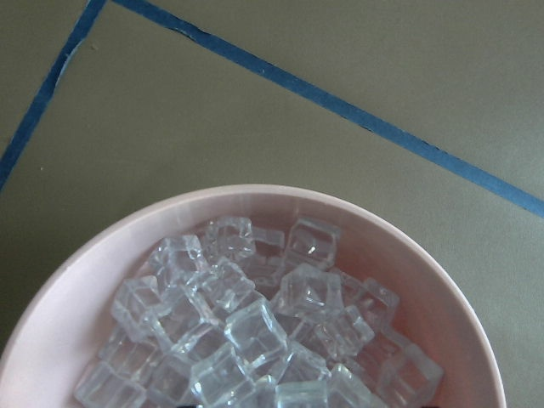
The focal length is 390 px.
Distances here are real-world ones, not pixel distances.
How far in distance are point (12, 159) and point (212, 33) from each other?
0.149m

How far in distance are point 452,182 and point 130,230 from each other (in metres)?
0.204

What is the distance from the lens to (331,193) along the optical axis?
254 mm

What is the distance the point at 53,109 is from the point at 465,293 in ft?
0.952

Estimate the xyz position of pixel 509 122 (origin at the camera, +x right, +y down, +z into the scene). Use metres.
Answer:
(0.158, -0.053, 0.262)

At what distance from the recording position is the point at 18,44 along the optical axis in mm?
248

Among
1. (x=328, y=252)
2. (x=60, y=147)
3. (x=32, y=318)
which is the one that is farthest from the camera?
(x=60, y=147)

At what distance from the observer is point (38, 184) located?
0.246 meters

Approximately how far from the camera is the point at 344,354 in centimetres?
19.3

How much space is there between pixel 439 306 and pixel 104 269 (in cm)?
14.6

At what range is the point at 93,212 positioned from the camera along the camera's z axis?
0.247 m

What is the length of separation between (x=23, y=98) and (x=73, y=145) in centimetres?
4.4

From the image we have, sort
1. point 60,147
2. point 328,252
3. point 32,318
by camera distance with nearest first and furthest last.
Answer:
point 32,318 < point 328,252 < point 60,147

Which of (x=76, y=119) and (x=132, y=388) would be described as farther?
(x=76, y=119)

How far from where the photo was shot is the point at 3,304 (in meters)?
0.242

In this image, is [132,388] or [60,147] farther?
[60,147]

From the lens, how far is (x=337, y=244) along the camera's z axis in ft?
0.616

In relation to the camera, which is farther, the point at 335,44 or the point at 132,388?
the point at 335,44

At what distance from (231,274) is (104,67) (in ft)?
0.525

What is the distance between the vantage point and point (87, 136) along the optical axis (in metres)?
0.248

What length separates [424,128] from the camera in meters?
0.259

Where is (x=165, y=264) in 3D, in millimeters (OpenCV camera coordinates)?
(-52, 30, 191)

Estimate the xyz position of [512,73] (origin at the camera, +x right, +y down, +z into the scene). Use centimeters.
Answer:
(16.0, -8.7, 26.3)
